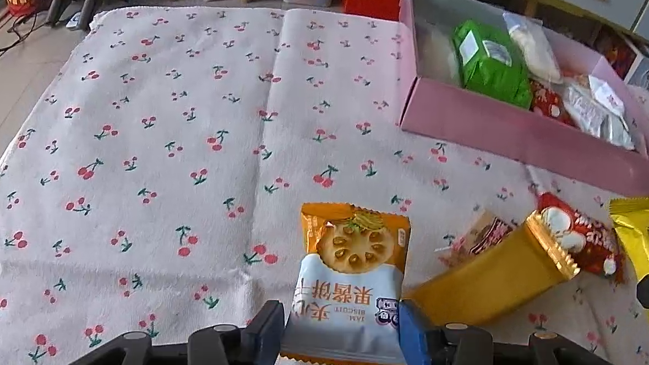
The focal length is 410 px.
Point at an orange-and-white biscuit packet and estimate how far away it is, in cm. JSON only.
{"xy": [352, 291], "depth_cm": 15.3}
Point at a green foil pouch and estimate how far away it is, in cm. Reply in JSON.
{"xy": [491, 63], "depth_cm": 29.6}
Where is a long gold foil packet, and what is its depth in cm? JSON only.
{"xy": [485, 281], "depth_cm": 19.4}
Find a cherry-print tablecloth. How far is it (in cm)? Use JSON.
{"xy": [150, 148], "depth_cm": 24.8}
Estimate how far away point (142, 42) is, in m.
0.319
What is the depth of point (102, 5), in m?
0.955
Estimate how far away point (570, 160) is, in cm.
28.7
